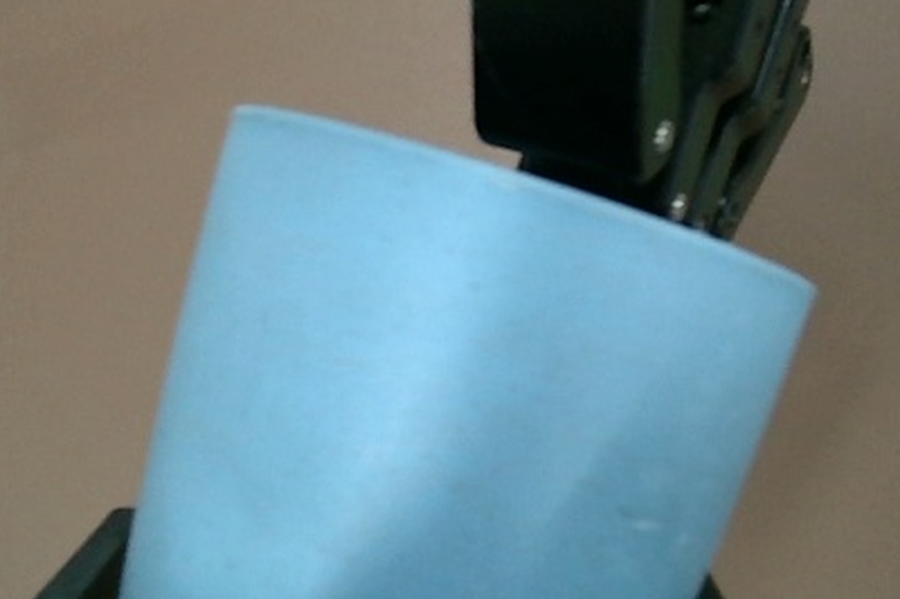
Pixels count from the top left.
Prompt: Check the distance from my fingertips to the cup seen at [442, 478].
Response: My estimate: 8.8 cm.

